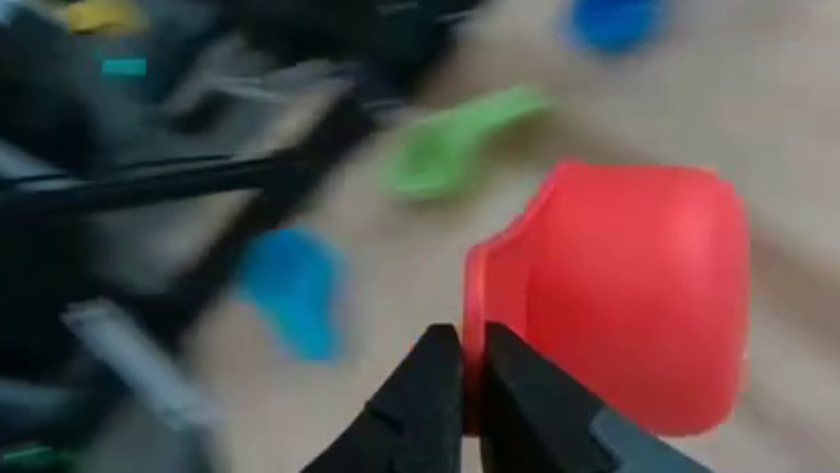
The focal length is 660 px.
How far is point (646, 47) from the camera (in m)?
0.470
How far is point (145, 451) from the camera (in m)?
0.628
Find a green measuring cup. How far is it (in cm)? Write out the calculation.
Position in the image: (431, 167)
Edges: (396, 195), (506, 90)
Apparent size = √((506 - 396)² + (195 - 90)²) = 152 px
Actual size ≈ 11.7 cm
Distance = focal length × actual size / apparent size = 660 × 11.7 / 152 = 50.8 cm
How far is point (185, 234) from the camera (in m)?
0.751
